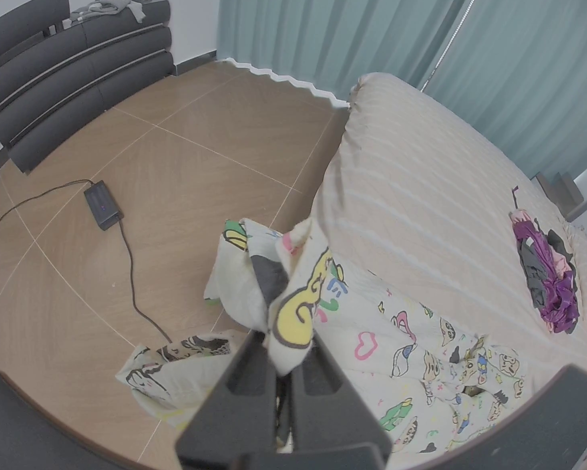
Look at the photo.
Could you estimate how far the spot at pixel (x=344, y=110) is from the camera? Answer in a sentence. The distance from the camera to the spot at pixel (x=344, y=110) is 1373 mm.
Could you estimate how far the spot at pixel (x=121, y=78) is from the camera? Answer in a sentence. The distance from the camera to the spot at pixel (x=121, y=78) is 739 mm.
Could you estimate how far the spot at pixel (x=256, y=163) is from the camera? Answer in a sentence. The distance from the camera to the spot at pixel (x=256, y=163) is 906 mm.
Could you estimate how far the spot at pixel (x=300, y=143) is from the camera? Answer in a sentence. The distance from the camera to the spot at pixel (x=300, y=143) is 1056 mm.
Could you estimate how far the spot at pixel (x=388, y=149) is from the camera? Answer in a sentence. The distance from the camera to the spot at pixel (x=388, y=149) is 474 mm.
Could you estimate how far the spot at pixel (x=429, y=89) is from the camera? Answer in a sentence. The distance from the camera to the spot at pixel (x=429, y=89) is 1037 mm.
